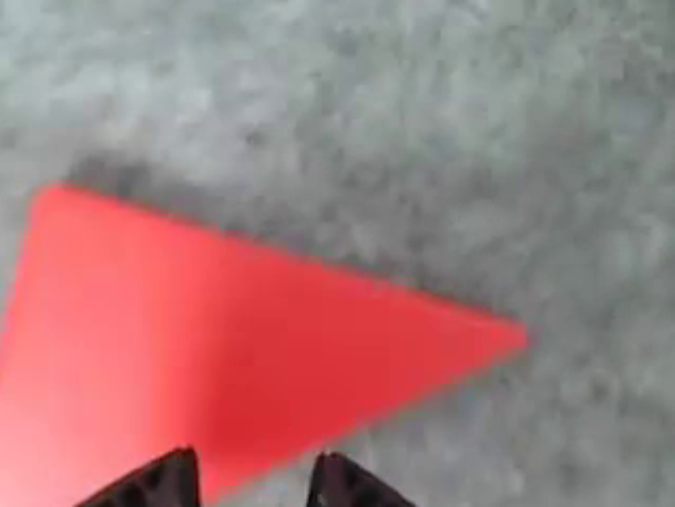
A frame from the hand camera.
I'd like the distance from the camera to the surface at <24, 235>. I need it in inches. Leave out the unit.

5.3

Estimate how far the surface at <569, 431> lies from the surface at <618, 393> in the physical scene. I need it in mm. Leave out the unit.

9

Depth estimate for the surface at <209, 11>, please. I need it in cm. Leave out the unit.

13.3

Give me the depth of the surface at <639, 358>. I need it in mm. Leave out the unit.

141

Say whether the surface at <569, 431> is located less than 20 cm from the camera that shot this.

yes

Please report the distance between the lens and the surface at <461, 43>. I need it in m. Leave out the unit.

0.135

